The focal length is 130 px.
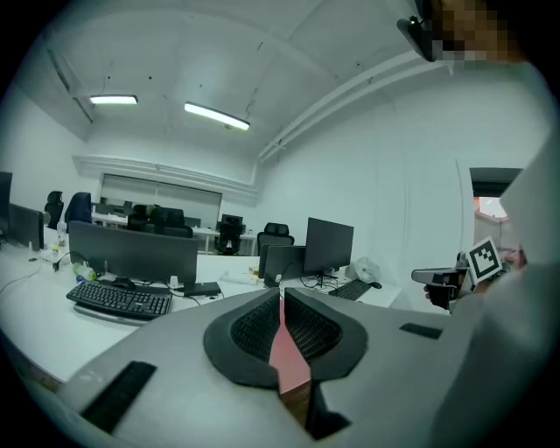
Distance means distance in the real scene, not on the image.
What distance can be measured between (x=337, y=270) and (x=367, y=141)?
1532 mm

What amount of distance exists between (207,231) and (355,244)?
2888mm

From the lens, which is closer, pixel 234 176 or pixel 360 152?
pixel 360 152

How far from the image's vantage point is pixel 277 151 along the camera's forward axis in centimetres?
324.7

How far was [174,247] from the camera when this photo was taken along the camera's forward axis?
0.530 m

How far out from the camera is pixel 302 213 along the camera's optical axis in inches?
84.68

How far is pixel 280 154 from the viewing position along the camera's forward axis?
3.104 meters

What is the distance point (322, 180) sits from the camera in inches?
73.14

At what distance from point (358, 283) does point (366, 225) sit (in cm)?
66.0

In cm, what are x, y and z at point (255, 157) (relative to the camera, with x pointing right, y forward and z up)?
(-76.5, 359.8, 191.3)

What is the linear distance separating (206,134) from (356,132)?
11.349 feet

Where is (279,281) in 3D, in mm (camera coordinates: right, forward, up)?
(-11, 822, -383)

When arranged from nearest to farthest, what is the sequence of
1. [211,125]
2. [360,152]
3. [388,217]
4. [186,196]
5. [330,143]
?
1. [388,217]
2. [360,152]
3. [330,143]
4. [211,125]
5. [186,196]

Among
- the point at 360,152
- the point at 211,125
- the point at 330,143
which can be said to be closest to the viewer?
the point at 360,152

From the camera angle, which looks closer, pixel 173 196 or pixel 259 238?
pixel 259 238

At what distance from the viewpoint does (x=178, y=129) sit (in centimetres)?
240.4

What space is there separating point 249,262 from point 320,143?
2094 mm

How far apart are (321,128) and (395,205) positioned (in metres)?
1.813

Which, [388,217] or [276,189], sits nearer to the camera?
[388,217]

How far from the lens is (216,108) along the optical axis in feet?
6.764

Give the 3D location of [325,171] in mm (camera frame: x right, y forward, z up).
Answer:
(650, 1830, 759)

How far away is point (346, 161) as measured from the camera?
4.999 ft

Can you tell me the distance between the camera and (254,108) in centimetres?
213.2
